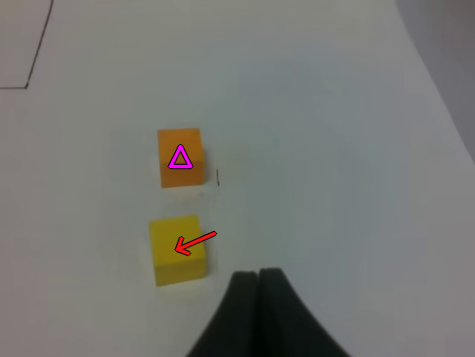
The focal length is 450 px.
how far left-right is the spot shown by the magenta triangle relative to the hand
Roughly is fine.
Left by 5 cm

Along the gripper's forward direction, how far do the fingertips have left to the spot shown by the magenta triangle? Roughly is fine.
29 cm

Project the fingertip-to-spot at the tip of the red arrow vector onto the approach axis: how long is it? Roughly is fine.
21 cm

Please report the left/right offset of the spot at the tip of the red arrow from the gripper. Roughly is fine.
Left by 5 cm

